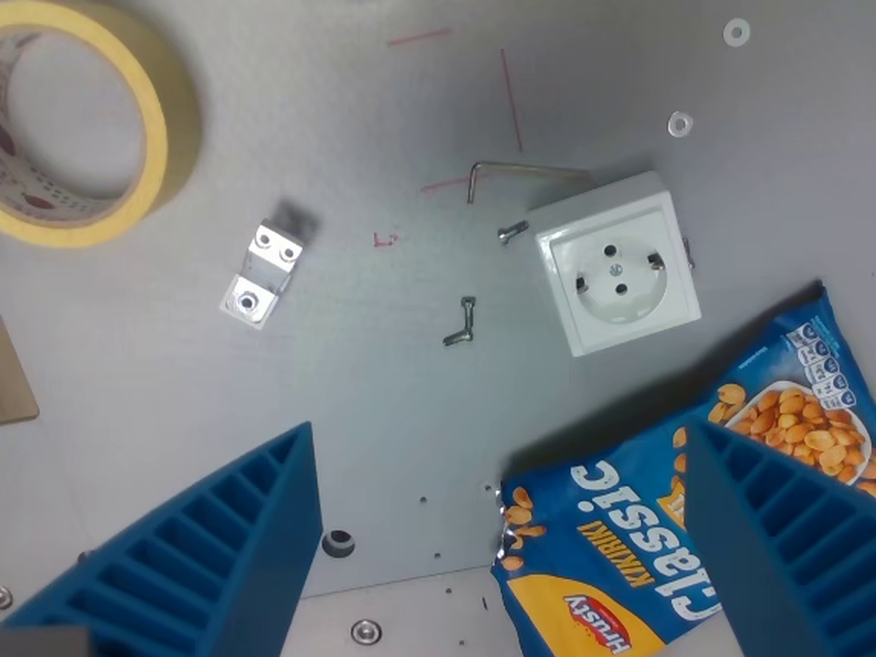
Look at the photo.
Input: Which way along the image's horizontal axis does the small metal bracket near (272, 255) need to go to meet the white wall socket? Reply with left or right.
Output: Right
Input: From this view, does the white wall socket appear wider than 10 centimeters?
Output: No
Input: Is the width of the small metal bracket greater than 1.2 centimeters?
Output: Yes
